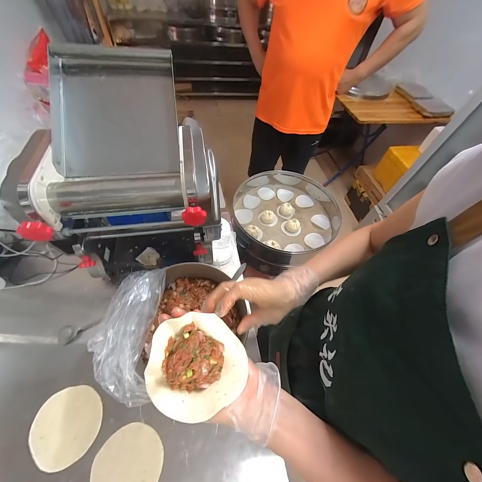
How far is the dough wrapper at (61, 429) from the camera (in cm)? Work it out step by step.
Edges: (95, 390), (37, 467)
True size ~ 20.7 cm
Size in the image = sqrt((95 - 37)**2 + (467 - 390)**2) = 96 px
Focal length ~ 210 px
Distance from the camera = focal length * true size / size in the image = 210 * 20.7 / 96 = 45.3 cm
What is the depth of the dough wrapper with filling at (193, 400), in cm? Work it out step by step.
Edges: (194, 312), (194, 424)
True size ~ 13.6 cm
Size in the image = 424 - 312 = 112 px
Distance from the camera = focal length * true size / size in the image = 210 * 13.6 / 112 = 25.5 cm
